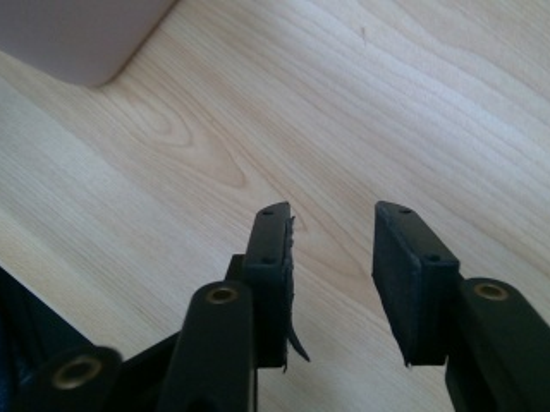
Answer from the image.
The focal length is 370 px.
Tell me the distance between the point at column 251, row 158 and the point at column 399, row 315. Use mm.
Approx. 137 mm.
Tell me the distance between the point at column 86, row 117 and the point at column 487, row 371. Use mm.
Approx. 225 mm.
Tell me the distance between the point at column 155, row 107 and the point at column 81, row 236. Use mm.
Approx. 82 mm.
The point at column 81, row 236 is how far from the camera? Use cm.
Approx. 21.4 cm.
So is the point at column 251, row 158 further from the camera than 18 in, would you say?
Nope.
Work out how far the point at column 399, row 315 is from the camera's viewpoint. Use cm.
Approx. 8.2 cm.
